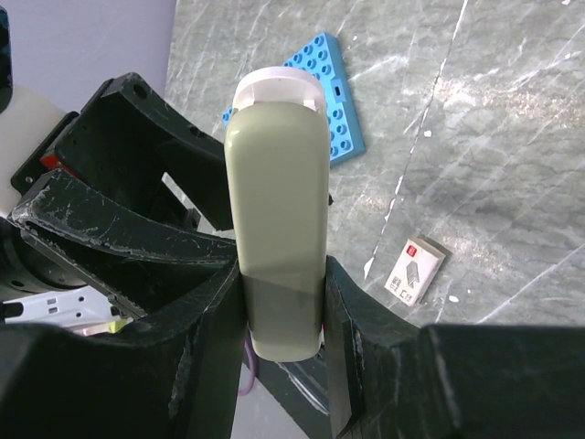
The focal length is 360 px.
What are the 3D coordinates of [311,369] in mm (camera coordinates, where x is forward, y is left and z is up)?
(425, -14, -180)

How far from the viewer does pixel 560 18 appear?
240 millimetres

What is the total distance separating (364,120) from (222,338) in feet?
0.981

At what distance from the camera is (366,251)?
36.3cm

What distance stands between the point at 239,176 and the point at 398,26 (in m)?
0.298

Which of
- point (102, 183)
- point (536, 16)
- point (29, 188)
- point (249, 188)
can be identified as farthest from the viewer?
point (536, 16)

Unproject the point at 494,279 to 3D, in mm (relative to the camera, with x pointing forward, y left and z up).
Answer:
(279, -153, -48)

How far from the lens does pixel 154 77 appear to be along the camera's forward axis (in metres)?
0.665

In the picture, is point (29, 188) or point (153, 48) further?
point (153, 48)

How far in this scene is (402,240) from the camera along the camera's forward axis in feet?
1.093

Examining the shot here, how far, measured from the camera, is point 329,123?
35.9 centimetres

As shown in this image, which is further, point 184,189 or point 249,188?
point 184,189

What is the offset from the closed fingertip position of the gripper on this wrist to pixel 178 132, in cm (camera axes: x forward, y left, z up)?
(3.0, 5.5, 6.1)

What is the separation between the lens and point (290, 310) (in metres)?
0.123

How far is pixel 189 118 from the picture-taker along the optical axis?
23.35 inches

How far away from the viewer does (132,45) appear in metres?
0.620

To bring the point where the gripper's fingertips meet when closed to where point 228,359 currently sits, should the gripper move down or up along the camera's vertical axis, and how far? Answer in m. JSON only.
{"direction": "down", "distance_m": 0.023}

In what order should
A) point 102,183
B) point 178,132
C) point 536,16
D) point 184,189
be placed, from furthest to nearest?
point 536,16, point 184,189, point 178,132, point 102,183

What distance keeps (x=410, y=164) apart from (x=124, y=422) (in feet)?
1.010

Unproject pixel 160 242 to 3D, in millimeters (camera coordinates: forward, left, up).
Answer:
(140, 54, -10)

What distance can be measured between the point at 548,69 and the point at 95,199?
0.289m

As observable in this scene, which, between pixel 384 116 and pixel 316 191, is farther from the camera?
pixel 384 116

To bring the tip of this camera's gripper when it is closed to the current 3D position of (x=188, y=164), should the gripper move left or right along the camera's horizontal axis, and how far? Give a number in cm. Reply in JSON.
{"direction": "left", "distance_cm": 5.2}

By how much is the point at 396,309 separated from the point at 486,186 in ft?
0.460

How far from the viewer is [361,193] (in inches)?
14.26

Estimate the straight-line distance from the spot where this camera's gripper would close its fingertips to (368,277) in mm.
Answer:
230

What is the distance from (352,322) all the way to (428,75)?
0.939 ft
